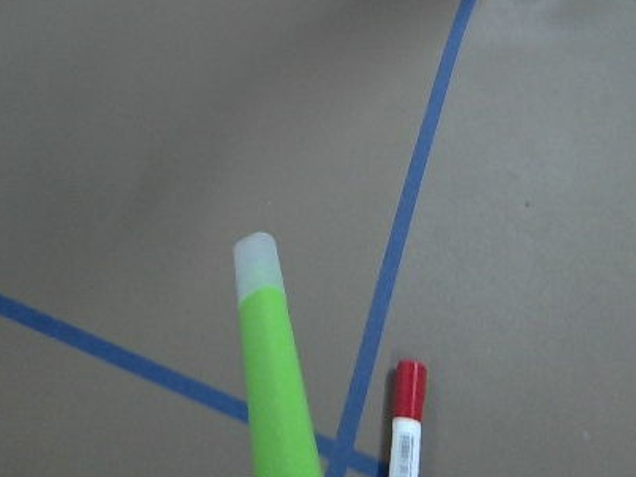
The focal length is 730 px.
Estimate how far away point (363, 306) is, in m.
0.411
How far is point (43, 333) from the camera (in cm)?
38.4
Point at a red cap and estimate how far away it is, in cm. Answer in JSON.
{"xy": [412, 373], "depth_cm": 38.3}
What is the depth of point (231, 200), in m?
0.442
